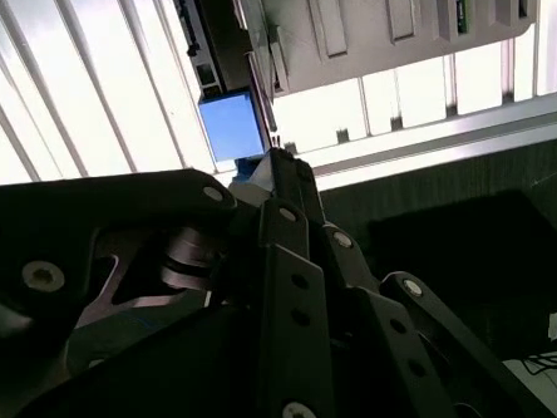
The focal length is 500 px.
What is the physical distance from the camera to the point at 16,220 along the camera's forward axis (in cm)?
7.9

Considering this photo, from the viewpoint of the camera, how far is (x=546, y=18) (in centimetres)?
33.3

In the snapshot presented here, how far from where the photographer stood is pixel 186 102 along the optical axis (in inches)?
13.95

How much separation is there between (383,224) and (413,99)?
1.072m

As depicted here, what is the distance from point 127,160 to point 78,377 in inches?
12.98

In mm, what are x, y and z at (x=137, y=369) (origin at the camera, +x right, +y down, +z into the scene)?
(-20, 23, 70)

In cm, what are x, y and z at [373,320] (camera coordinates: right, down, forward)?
(1.7, 2.1, 9.3)

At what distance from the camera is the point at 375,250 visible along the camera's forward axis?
4.577 ft

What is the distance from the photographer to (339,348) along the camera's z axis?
0.310 ft

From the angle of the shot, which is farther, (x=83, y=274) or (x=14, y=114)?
(x=14, y=114)

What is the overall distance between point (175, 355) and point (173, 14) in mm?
293

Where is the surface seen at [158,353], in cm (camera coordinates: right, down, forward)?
(-1.8, 2.2, 7.4)

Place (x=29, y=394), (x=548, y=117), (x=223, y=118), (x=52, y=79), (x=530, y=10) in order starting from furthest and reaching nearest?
(x=548, y=117), (x=52, y=79), (x=530, y=10), (x=223, y=118), (x=29, y=394)

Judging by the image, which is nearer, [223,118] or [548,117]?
[223,118]

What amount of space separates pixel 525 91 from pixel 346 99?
125 mm

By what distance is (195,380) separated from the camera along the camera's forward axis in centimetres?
7.3

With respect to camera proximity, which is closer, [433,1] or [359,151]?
[433,1]

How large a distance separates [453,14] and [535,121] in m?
0.120

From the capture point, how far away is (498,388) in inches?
3.79

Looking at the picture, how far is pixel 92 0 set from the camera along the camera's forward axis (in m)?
0.314

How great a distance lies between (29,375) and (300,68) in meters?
0.296

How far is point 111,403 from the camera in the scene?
64 mm

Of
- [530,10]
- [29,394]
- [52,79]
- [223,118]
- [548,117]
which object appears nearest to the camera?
[29,394]
